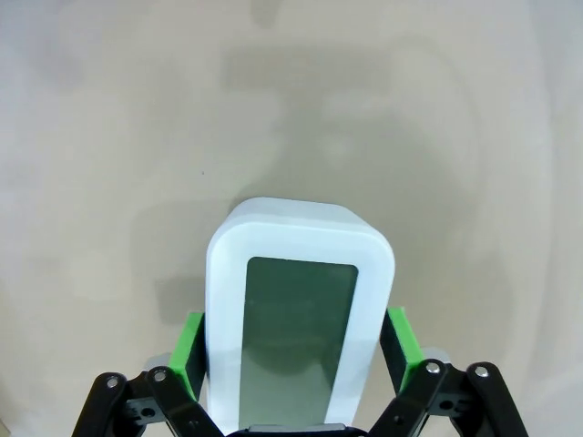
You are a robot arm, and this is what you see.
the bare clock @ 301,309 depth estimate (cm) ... 11
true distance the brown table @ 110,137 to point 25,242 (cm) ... 9
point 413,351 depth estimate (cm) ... 10
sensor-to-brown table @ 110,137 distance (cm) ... 14
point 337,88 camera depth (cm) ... 14
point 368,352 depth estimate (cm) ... 12
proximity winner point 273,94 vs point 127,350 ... point 273,94
